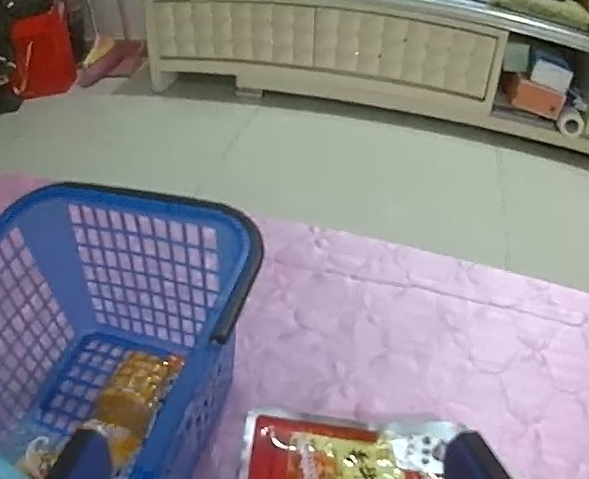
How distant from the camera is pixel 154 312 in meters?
0.354

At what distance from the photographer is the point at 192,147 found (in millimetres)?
1425

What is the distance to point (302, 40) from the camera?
4.846 ft

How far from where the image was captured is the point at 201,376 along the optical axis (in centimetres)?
21.2

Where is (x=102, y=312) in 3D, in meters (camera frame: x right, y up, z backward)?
(-0.150, -0.055, -0.371)

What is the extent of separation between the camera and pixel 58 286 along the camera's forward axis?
0.342m

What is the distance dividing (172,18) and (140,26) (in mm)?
495

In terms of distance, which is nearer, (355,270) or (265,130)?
(355,270)

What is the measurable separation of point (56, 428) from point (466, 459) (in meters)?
0.311

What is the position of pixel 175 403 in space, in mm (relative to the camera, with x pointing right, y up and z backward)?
(-50, -68, -198)

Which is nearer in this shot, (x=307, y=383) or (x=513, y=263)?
(x=307, y=383)

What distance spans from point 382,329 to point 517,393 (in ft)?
0.393

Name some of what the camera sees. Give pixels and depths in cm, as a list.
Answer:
- long white cabinet (396, 44): 141.1 cm

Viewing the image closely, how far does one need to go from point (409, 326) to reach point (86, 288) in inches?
10.02

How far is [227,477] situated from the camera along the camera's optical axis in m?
0.296

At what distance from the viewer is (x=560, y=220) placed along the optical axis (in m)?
1.225

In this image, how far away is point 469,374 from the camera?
1.182 ft

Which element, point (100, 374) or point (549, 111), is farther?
point (549, 111)
